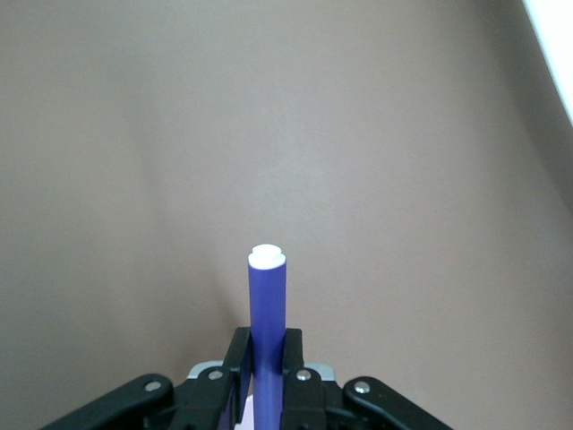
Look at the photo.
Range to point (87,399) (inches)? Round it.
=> 13 inches
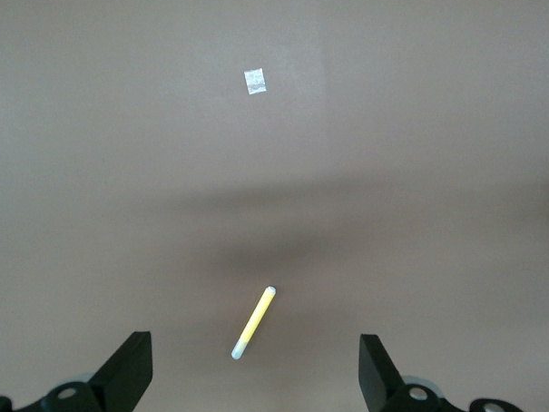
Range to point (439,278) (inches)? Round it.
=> 21 inches
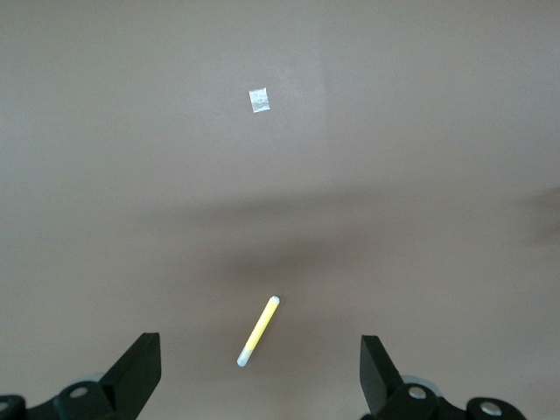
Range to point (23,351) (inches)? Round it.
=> 22 inches
